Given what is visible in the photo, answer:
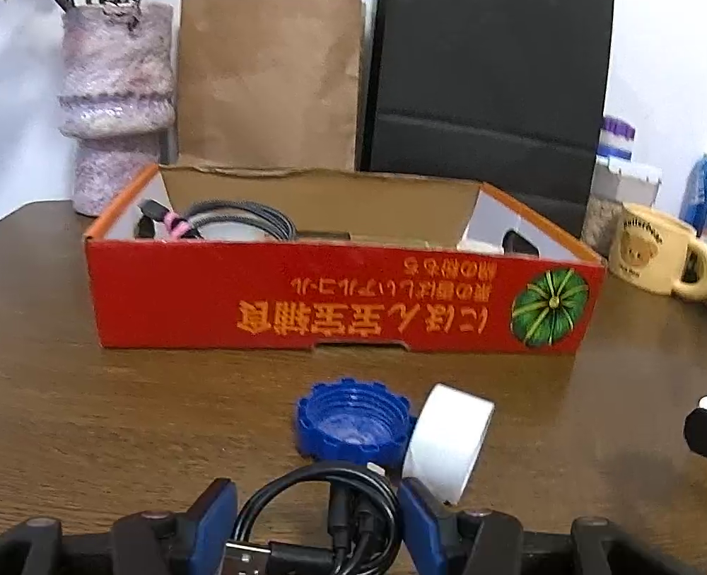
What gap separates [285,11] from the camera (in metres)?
0.52

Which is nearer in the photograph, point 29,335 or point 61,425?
point 61,425

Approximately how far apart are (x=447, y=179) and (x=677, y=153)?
0.41 metres

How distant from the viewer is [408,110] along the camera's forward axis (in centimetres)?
51.7

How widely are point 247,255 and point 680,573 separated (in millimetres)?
249

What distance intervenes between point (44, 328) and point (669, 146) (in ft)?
2.58

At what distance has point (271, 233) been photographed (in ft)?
1.26

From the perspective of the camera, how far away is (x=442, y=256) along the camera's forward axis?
30.0cm

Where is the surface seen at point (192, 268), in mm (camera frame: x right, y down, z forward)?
(-87, -12, 278)

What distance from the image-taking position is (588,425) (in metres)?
0.27

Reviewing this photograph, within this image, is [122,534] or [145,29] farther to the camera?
[145,29]

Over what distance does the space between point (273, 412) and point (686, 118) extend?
0.73 m

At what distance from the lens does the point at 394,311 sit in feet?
1.02

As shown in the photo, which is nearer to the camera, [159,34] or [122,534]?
[122,534]

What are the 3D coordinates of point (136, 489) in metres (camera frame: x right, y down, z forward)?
(-0.090, 0.082, 0.194)

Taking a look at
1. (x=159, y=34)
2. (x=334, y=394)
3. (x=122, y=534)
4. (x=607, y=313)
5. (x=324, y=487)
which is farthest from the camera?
(x=159, y=34)

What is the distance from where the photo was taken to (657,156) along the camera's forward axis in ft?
2.17

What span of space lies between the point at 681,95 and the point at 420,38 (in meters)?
0.43

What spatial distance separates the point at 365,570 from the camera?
0.408ft

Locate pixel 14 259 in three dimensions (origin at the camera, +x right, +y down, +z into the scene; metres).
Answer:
(-0.308, -0.035, 0.413)

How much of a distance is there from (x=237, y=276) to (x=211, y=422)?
8.3 centimetres

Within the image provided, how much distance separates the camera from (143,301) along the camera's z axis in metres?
0.28

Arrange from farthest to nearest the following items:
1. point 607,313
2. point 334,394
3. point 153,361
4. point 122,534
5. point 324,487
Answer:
1. point 607,313
2. point 153,361
3. point 334,394
4. point 324,487
5. point 122,534
